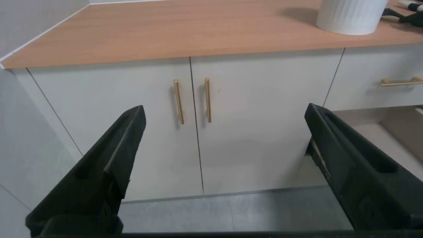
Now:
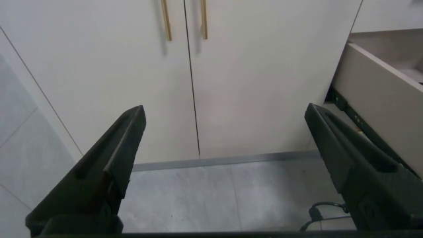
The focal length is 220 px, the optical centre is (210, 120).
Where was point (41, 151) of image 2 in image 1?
hidden
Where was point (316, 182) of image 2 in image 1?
[302, 212]
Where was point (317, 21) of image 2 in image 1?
[296, 105]
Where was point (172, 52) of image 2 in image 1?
[183, 127]
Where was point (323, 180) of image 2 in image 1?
[307, 210]
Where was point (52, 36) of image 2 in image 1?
[92, 120]
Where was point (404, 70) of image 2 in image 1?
[371, 126]
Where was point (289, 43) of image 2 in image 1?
[275, 119]
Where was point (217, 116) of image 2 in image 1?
[218, 166]
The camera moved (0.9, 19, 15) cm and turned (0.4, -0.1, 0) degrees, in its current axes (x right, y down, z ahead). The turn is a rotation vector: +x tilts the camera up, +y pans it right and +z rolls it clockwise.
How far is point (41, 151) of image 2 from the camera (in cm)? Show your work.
Same point in image 1: hidden, so can't triangulate
Depth by eye ≈ 60.3 cm
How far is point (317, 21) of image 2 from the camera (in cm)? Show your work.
Same point in image 1: (296, 105)
Lens distortion: small
Corrected for the turn = (296, 105) rotated by (-0.4, 0.1, 0) degrees = (296, 107)
Parallax in y = 107 - 21 = 86 px
Pixels from centre = 107 - 120 = -13 px
Depth = (focal length * move down - pixels from centre * move ahead) / parallax = (220 * 19 - (-13) * 15) / 86 = (4180 - (-195)) / 86 = 4375 / 86 = 50.9 cm
